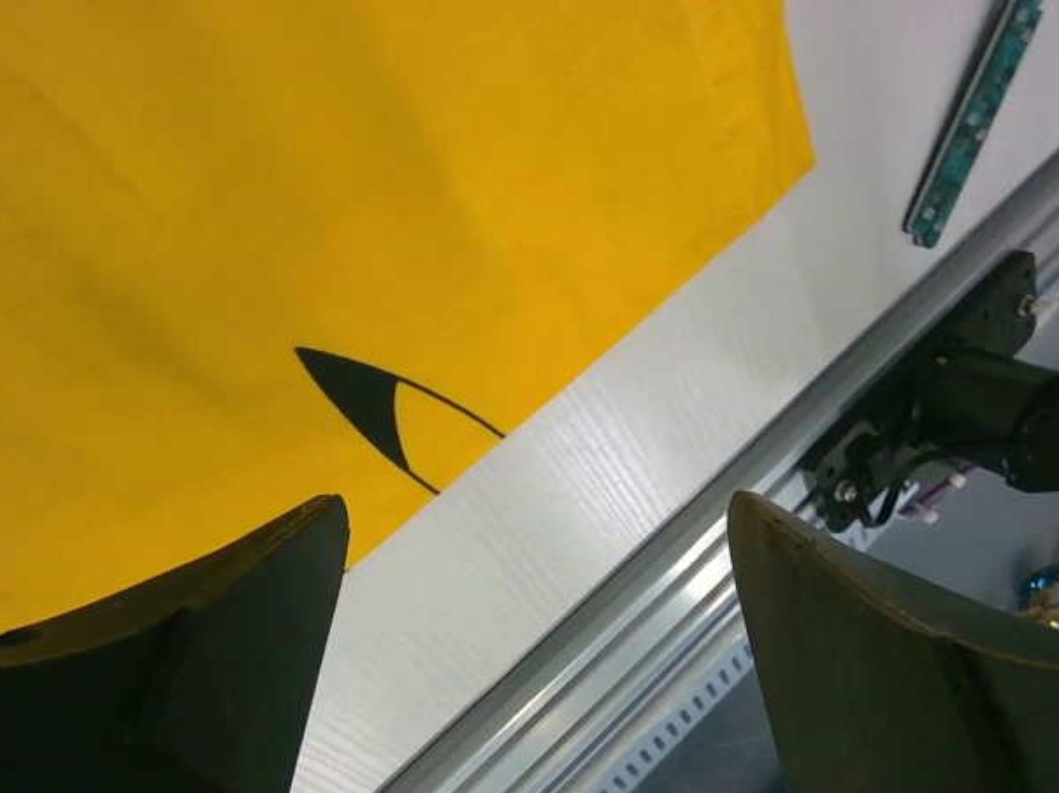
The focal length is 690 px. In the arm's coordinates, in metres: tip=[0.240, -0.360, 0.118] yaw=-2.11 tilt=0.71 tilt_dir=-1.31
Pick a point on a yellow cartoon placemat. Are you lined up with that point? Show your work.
Yellow cartoon placemat: pixel (294, 246)
Spot straight below the gripper: (383, 383)
Offset right in the image ≈ -0.024 m
Offset up in the image ≈ 0.048 m
Image right, in the arm's axes = (cos(yaw), sin(yaw)) = (cos(-2.11), sin(-2.11)) = (-0.513, -0.858)
Image up, in the arm's axes = (-sin(yaw), cos(yaw)) = (0.858, -0.513)
Move = offset right × image right + offset up × image up = -0.024 × (-0.513, -0.858) + 0.048 × (0.858, -0.513) = (0.053, -0.004) m
Goal = tip + move = (0.240, -0.360) + (0.053, -0.004) = (0.293, -0.364) m
Distance to move = √(0.053² + (-0.004)²) = 0.053 m
Lined up (within 0.02 m)? 0.053 ≥ 0.02, so no
